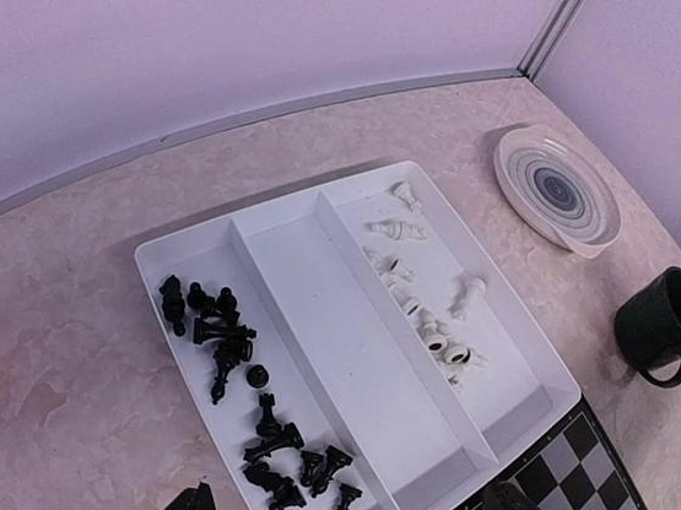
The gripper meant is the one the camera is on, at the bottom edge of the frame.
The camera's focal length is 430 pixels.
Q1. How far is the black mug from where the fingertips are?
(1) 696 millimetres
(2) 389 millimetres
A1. (2) 389 millimetres

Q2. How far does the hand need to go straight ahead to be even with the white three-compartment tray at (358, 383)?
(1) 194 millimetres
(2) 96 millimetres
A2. (1) 194 millimetres

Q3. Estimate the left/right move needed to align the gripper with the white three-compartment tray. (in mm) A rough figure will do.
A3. Right by 12 millimetres

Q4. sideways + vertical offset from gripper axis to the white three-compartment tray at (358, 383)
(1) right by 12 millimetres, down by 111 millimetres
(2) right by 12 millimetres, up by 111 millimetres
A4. (1) right by 12 millimetres, down by 111 millimetres

